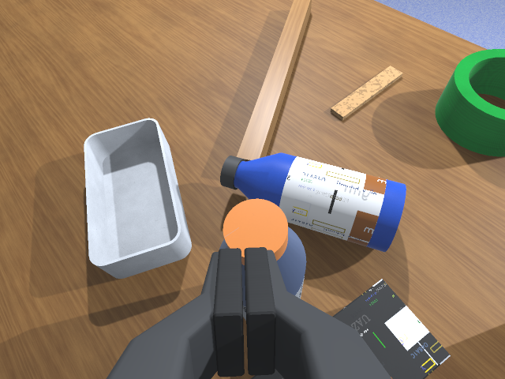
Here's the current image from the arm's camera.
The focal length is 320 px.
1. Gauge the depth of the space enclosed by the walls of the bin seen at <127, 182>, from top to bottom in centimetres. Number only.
3
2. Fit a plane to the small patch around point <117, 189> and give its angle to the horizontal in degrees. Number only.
0
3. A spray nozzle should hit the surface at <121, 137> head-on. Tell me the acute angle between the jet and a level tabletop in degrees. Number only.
0
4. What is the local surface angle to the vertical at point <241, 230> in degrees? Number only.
90
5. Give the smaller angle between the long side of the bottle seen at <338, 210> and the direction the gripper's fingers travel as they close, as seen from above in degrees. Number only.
24
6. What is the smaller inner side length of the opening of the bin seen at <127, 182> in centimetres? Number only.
7
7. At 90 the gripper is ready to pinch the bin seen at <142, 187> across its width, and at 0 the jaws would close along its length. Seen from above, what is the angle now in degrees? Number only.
75
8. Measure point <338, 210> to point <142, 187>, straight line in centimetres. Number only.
20
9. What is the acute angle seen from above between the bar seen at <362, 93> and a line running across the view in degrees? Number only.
39
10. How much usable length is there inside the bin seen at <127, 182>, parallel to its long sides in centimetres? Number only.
14
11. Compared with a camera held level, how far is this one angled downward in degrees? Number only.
59
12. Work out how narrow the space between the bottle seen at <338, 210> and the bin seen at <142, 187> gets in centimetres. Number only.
4
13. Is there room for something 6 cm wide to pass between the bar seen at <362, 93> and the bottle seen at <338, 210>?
Yep
